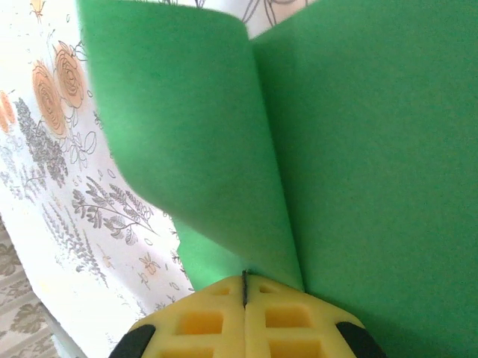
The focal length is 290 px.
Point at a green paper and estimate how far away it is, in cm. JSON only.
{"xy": [176, 82], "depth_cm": 5.2}
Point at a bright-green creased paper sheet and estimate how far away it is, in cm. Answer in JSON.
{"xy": [319, 137], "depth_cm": 6.1}
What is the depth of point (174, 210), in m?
0.063
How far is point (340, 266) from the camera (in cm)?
6.8
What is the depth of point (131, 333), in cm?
6.0
